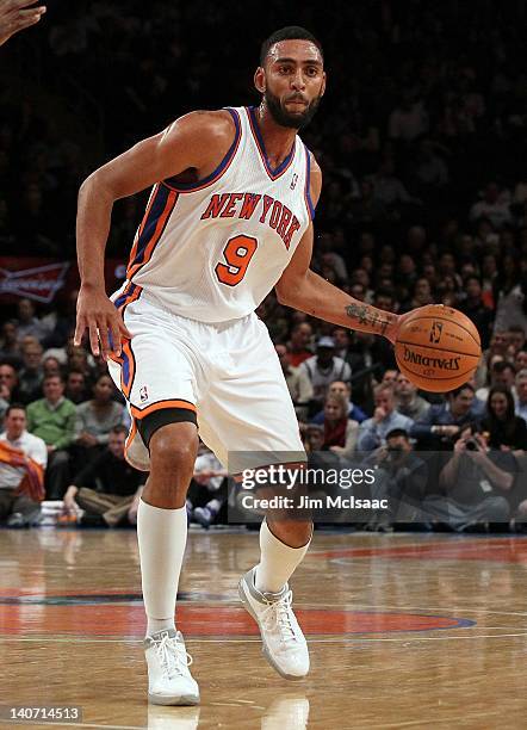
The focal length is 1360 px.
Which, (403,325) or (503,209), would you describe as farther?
(503,209)

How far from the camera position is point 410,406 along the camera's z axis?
12.6 metres

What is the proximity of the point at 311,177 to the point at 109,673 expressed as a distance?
200cm

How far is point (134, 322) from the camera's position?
465 cm

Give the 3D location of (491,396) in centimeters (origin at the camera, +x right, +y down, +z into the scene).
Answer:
(198, 27, 1175)

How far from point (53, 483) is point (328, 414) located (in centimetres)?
288

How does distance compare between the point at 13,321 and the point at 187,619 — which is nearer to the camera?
the point at 187,619

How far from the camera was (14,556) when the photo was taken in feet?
31.4

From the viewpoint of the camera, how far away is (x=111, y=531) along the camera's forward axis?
1241cm

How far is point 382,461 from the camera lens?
12016 millimetres

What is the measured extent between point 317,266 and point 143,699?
12004 millimetres

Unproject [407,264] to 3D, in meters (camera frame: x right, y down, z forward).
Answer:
(1.58, -1.11, 14.94)

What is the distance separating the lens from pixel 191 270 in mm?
4797

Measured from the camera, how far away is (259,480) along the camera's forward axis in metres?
4.91

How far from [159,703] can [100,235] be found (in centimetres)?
154

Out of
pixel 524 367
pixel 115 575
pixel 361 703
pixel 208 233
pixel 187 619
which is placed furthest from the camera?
pixel 524 367

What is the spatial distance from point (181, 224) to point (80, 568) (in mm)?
4304

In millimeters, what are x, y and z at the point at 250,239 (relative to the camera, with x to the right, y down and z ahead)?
(-45, -449, 4844)

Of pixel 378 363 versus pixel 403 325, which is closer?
pixel 403 325

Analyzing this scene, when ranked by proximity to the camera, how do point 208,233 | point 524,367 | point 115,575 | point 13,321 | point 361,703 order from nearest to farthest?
point 361,703, point 208,233, point 115,575, point 524,367, point 13,321

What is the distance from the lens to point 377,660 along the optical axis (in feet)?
15.6

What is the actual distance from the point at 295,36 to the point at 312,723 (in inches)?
97.0

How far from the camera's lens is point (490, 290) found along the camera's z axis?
1421cm
